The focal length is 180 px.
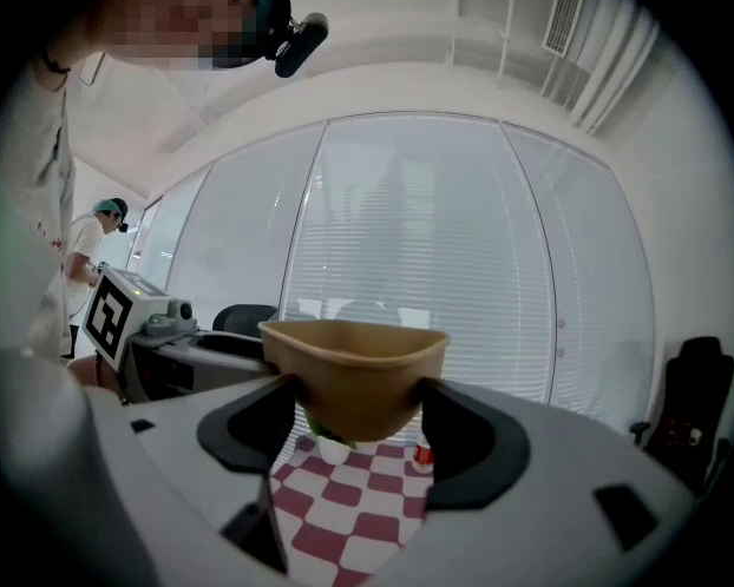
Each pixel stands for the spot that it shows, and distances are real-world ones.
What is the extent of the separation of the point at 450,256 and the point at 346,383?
648 millimetres

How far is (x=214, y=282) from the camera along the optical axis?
769 mm

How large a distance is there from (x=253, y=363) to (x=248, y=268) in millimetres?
816

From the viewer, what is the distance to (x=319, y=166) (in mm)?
791

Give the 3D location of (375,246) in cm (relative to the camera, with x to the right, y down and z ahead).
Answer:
(3.4, -17.8, 66.4)

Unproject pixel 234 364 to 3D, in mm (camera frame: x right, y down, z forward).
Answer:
(-89, 48, 98)

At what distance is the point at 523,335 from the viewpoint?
513 millimetres

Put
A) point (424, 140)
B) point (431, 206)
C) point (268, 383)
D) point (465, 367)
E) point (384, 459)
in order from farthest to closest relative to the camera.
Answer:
point (424, 140) → point (431, 206) → point (465, 367) → point (384, 459) → point (268, 383)

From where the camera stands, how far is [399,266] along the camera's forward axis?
637mm

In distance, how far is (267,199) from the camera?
0.804 m

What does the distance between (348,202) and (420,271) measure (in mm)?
429

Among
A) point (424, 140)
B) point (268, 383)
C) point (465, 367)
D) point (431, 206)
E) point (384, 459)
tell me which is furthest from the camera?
point (424, 140)

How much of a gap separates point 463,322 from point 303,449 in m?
0.649

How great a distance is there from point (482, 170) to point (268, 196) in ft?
3.518

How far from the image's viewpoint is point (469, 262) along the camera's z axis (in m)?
0.596

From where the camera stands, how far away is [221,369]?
93 millimetres

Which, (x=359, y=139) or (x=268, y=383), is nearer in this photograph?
(x=268, y=383)

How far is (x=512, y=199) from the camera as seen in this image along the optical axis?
600 mm

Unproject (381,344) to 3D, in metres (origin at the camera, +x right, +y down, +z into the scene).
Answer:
(0.012, 0.042, 0.143)

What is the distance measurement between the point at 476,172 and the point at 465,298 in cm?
59.5

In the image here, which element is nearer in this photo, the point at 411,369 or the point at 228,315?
the point at 411,369

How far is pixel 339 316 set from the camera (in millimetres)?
641

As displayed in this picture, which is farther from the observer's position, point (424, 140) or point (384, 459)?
point (424, 140)
